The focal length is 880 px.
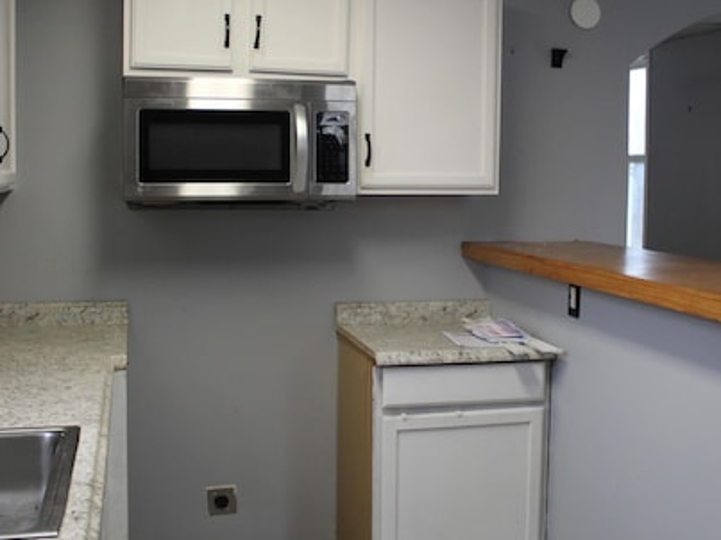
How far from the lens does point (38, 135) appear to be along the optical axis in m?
2.99

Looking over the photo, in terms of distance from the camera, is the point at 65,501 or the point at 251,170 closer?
the point at 65,501

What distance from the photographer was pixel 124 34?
108 inches

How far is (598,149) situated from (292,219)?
4.08 feet

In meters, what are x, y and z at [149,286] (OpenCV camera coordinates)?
(-0.74, 0.06, 3.11)

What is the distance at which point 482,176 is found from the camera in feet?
9.79

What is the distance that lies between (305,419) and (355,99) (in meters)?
1.22

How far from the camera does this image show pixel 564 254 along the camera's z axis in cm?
283

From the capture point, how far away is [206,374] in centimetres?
319

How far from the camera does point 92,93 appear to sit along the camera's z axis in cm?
301

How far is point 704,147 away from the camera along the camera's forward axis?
16.5ft

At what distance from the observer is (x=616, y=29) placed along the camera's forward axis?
3393 mm

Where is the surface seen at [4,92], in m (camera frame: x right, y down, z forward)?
(-1.10, -0.55, 2.70)

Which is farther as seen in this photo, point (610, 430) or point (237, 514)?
point (237, 514)

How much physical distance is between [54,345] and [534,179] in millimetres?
1846

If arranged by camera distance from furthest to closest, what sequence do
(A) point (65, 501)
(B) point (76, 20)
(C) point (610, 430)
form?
1. (B) point (76, 20)
2. (C) point (610, 430)
3. (A) point (65, 501)

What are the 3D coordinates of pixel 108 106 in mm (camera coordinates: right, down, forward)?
(-872, -567, 3028)

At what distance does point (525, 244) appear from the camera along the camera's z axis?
3.27 meters

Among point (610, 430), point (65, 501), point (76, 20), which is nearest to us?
point (65, 501)

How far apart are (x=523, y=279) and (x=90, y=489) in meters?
1.92

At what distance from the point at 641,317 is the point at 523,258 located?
56cm

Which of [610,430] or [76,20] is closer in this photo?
[610,430]

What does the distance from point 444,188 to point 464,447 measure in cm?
86
